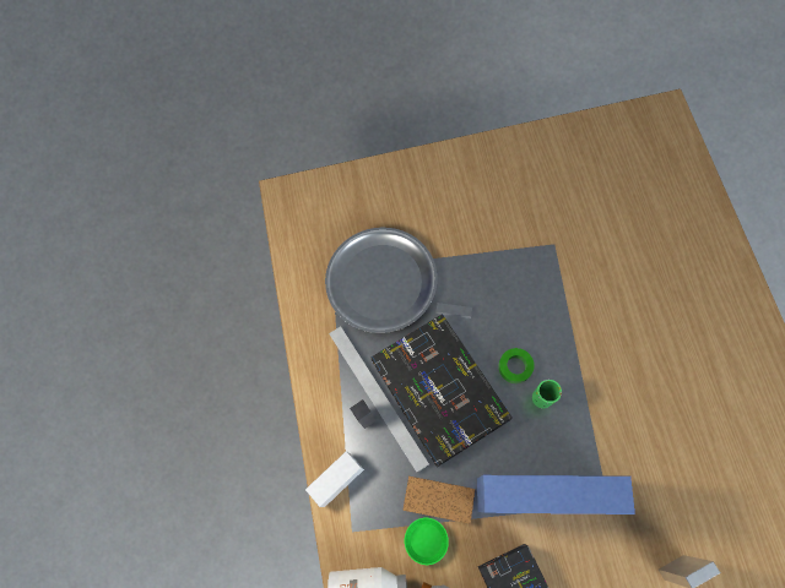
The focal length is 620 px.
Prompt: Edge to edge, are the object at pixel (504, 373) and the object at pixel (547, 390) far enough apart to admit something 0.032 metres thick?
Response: nope

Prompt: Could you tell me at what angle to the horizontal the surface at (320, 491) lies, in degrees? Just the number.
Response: 0

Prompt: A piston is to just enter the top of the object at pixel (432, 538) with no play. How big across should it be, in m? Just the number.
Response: 0.065

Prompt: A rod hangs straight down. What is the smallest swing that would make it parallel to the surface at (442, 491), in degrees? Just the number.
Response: 90

